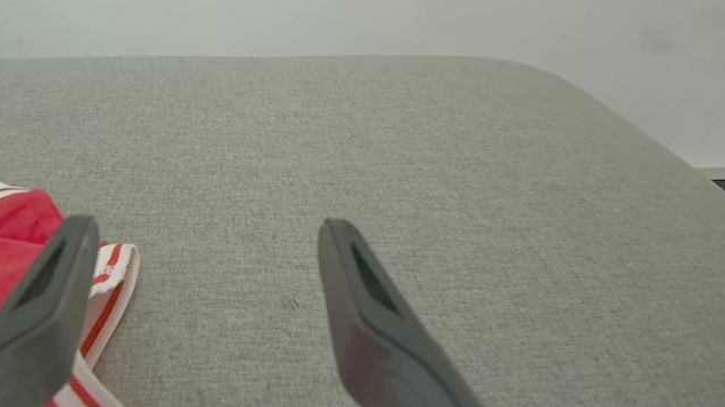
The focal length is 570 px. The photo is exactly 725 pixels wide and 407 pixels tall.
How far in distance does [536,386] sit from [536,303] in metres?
0.04

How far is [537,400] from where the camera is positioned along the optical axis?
21.9 centimetres

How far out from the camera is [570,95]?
1.545 ft

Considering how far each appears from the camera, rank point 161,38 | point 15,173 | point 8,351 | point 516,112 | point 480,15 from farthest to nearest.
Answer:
point 480,15 → point 161,38 → point 516,112 → point 15,173 → point 8,351

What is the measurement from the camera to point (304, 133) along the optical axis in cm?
33.2

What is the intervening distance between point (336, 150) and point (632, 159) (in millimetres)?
190

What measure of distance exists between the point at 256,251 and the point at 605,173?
22.2cm

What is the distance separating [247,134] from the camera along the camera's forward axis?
318 millimetres

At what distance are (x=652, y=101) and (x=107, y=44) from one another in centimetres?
80.9

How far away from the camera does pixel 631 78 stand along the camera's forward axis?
926 millimetres

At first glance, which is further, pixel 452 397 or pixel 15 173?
pixel 15 173

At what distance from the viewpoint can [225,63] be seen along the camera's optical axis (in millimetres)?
418

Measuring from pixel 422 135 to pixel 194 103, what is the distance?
14.2 centimetres

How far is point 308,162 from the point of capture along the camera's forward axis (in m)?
0.30

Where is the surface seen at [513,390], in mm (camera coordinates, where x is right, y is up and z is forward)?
(50, -64, 220)

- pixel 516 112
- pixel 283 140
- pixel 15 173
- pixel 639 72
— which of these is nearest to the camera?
pixel 15 173

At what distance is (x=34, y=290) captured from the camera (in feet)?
0.26

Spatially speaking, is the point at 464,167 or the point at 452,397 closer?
the point at 452,397

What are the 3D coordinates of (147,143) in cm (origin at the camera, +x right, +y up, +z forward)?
(-11.7, 3.2, 29.3)

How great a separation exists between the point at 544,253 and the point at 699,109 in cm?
86.3

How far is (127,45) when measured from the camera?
0.65 meters

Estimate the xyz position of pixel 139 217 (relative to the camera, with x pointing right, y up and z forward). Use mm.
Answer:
(-100, -7, 242)

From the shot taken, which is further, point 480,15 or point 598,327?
point 480,15
